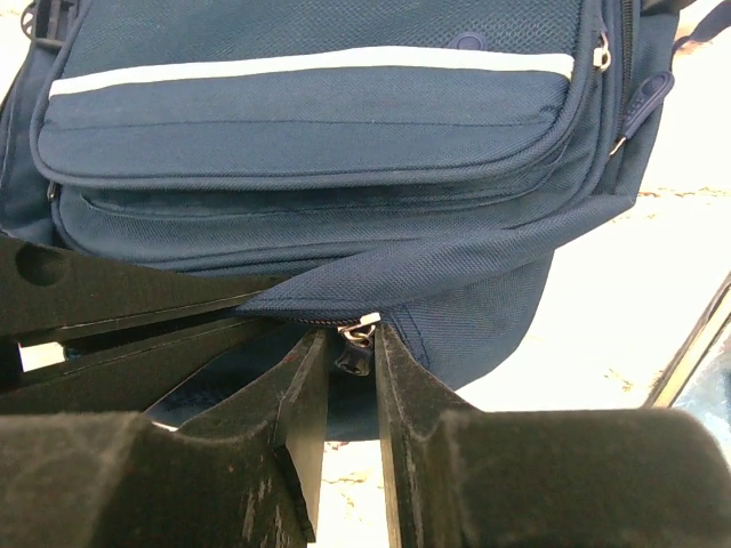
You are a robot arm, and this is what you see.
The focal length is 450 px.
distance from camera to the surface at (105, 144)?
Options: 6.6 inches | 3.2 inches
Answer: 6.6 inches
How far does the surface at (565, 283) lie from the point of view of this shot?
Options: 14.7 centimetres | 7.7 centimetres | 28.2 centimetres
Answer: 28.2 centimetres
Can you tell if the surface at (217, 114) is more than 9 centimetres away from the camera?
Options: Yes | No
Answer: Yes
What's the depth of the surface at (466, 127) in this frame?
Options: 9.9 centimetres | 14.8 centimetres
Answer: 14.8 centimetres
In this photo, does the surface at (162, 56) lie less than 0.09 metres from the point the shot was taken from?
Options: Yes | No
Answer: No
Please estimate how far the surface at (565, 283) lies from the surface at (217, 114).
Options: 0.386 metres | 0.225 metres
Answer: 0.225 metres
